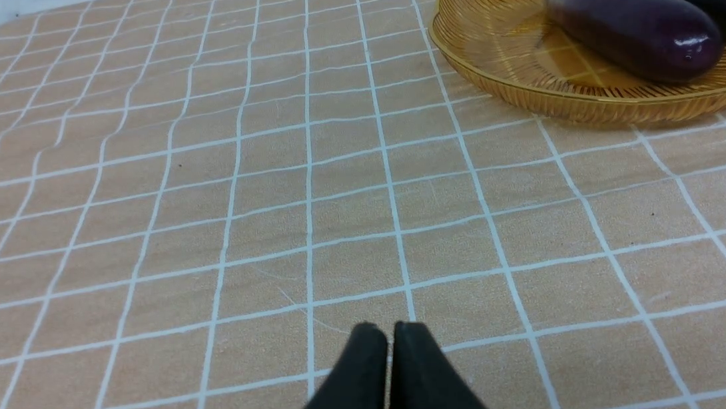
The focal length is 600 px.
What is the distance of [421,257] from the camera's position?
297 mm

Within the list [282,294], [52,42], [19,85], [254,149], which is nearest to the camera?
[282,294]

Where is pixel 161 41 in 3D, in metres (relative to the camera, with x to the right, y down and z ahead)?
(-0.184, -0.149, 0.559)

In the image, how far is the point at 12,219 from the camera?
38.5 cm

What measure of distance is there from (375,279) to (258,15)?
36.1 centimetres

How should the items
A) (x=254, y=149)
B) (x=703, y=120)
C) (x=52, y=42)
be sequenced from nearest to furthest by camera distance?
(x=703, y=120) < (x=254, y=149) < (x=52, y=42)

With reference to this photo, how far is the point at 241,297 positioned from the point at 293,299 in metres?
0.03

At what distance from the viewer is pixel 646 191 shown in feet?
0.99

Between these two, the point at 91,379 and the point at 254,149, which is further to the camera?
the point at 254,149

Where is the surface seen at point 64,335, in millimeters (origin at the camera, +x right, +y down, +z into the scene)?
(-148, 65, 302)

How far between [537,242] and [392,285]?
7.4 cm

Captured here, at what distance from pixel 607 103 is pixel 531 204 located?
0.216 ft

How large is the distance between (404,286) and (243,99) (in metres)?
0.23

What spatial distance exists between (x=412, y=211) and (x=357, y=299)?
0.07m

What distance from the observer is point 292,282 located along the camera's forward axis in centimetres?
30.1

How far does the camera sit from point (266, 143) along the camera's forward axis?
0.40 m

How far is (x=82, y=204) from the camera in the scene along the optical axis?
0.38 metres

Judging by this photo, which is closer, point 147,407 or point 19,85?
point 147,407

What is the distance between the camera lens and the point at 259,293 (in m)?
0.30

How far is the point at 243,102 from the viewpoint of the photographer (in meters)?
0.45

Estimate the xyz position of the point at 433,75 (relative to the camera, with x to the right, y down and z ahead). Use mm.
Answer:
(50, -92, 429)

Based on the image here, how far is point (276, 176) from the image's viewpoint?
371mm
